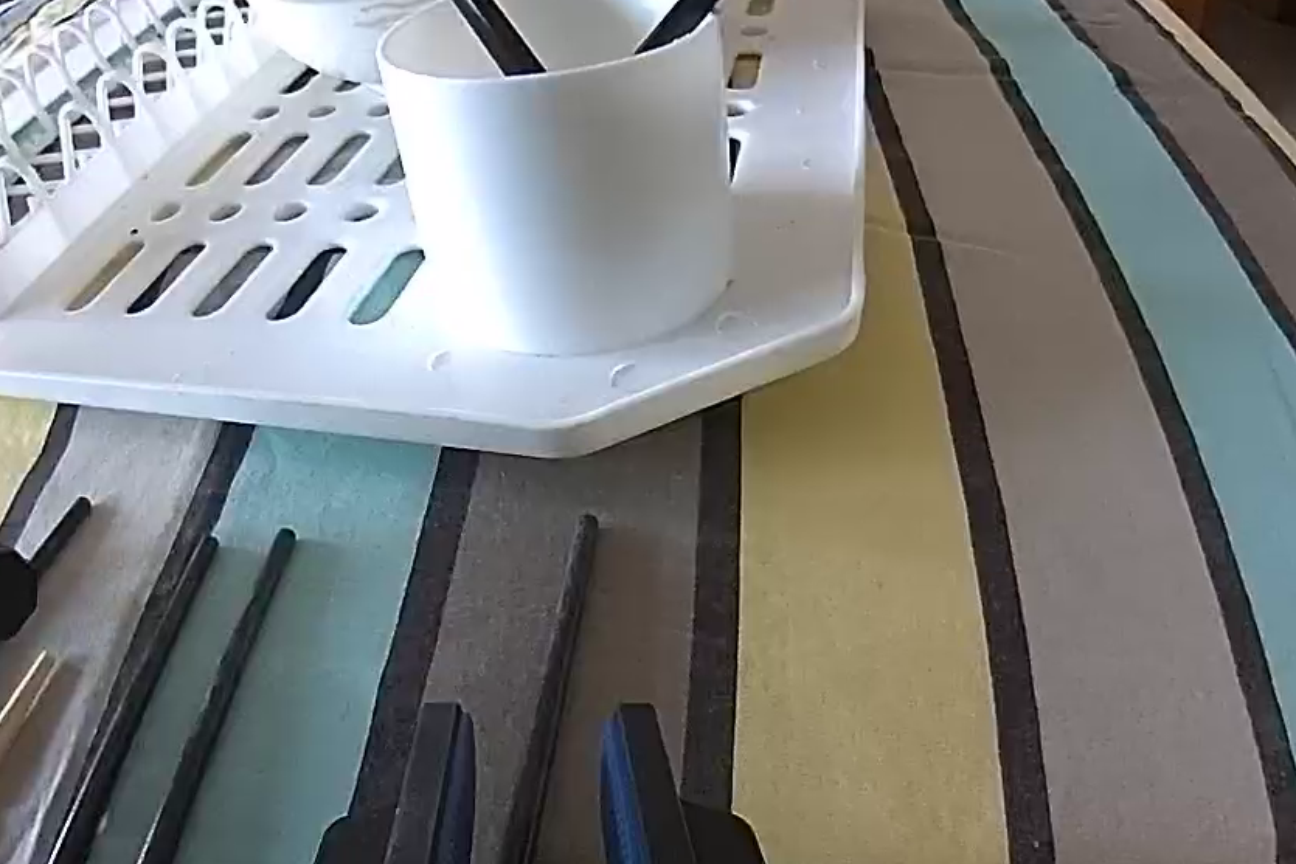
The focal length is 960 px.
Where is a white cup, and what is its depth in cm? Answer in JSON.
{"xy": [575, 200], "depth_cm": 16.4}
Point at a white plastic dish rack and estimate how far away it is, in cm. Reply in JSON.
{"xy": [160, 214], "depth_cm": 26.9}
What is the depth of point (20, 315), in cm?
23.6
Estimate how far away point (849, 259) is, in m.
0.188
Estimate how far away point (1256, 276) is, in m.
0.203
